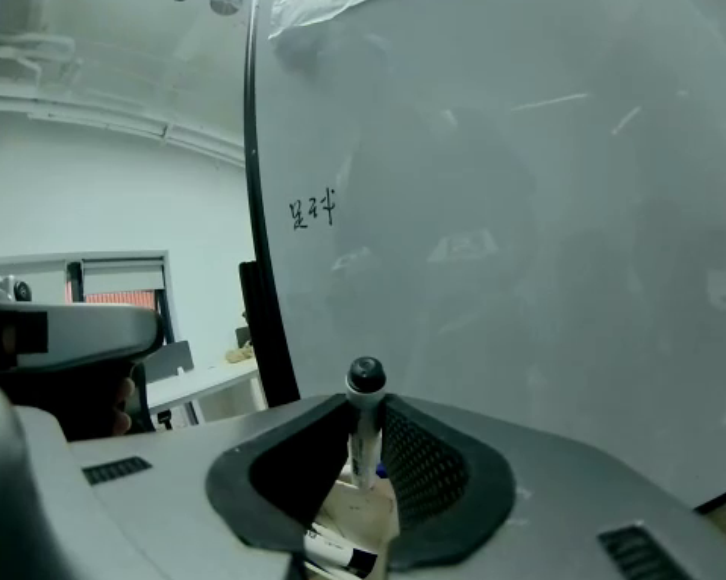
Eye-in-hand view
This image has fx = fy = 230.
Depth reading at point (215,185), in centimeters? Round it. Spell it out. two hundred five centimetres
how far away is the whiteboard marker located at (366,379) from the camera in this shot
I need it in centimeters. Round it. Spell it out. ten centimetres
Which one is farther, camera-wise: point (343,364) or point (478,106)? point (343,364)
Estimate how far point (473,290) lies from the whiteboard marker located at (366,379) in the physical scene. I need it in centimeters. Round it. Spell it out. eight centimetres
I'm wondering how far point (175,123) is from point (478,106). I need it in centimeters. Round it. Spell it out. two hundred fifty-one centimetres
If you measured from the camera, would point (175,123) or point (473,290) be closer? point (473,290)
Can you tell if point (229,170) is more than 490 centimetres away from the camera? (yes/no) no
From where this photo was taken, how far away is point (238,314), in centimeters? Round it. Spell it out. two hundred ten centimetres
